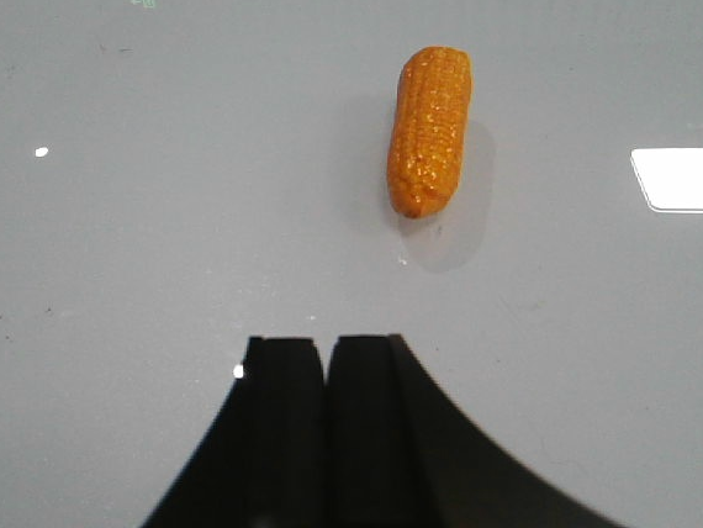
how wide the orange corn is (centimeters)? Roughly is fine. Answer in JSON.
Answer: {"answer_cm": 4}
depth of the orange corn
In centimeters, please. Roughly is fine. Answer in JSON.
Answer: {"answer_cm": 34}
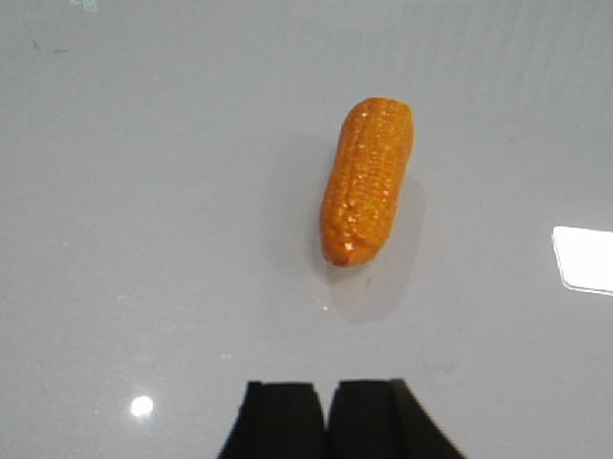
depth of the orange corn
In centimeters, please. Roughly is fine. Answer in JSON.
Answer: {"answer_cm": 34}
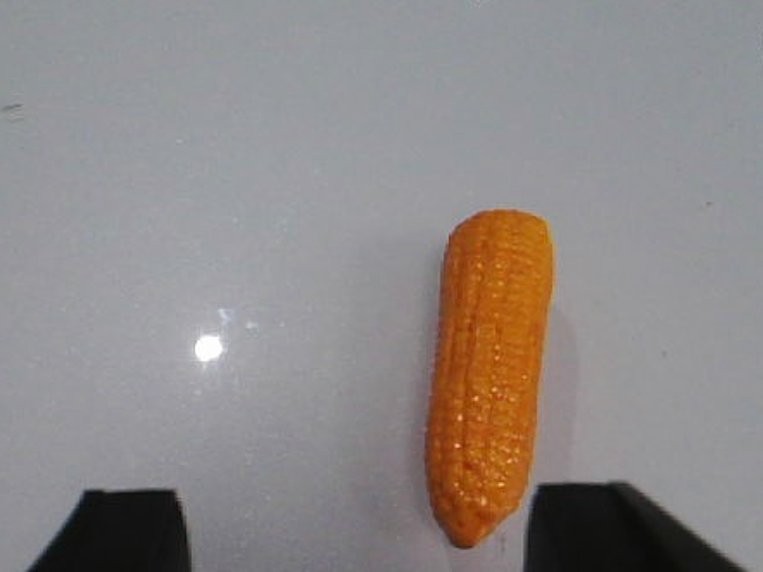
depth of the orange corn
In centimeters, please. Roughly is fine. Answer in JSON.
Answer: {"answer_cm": 33}
